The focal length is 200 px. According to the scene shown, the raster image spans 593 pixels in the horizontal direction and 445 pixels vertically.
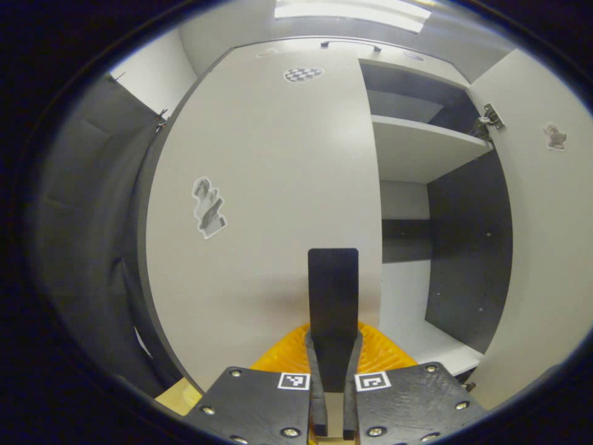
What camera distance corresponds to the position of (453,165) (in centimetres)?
30.4

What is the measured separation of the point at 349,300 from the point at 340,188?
109 millimetres

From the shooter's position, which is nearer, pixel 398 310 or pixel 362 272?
pixel 362 272

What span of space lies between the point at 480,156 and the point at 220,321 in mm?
494

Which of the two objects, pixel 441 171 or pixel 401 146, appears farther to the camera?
pixel 441 171

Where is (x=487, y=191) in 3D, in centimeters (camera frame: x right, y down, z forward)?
(33.3, -6.7, 22.5)

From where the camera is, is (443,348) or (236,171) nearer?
(236,171)

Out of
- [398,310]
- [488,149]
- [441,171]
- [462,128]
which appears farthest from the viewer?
[398,310]

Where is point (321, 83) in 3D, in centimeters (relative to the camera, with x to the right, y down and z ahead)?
(2.2, -20.7, 19.7)

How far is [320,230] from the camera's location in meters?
0.168

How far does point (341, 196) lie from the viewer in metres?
0.170

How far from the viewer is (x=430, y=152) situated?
27.8 cm

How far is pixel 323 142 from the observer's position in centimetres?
18.0

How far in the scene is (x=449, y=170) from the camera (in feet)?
1.092

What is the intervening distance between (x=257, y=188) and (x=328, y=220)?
74mm

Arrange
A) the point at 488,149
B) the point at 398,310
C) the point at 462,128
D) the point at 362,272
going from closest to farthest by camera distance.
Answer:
1. the point at 362,272
2. the point at 488,149
3. the point at 462,128
4. the point at 398,310

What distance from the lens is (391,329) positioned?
1.433ft

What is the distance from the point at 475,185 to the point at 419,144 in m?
0.152

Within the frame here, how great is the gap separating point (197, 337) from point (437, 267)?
1.745ft

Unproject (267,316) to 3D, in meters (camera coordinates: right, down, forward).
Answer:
(-0.030, 0.097, 0.163)

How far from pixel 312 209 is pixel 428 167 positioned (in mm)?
345

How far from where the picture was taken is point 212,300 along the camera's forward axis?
0.171 metres

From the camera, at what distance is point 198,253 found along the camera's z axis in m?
0.178
